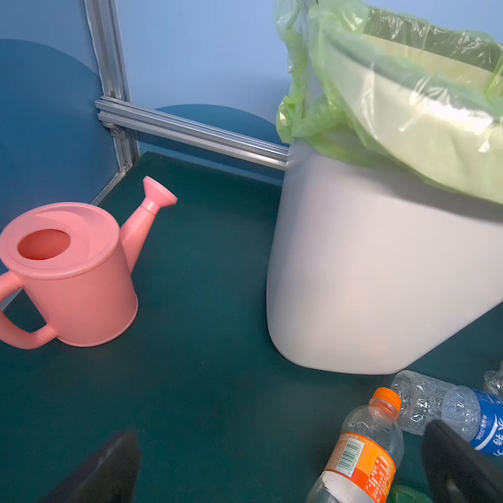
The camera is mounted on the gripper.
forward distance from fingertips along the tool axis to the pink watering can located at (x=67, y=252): 6.8 in
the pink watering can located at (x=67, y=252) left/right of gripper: Left
